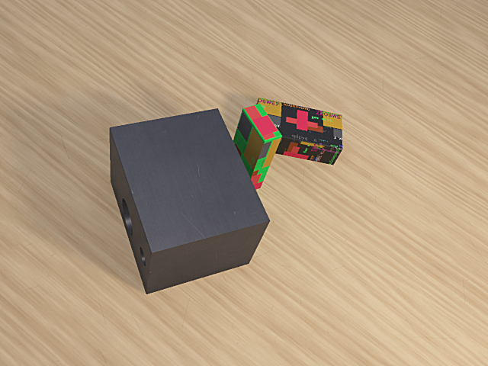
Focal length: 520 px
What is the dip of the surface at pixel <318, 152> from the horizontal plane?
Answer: 90 deg
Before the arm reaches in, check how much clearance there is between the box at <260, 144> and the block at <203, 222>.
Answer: 1.6 cm
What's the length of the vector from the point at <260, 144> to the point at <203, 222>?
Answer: 7.9 cm
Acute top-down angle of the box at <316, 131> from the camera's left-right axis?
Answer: 5 deg
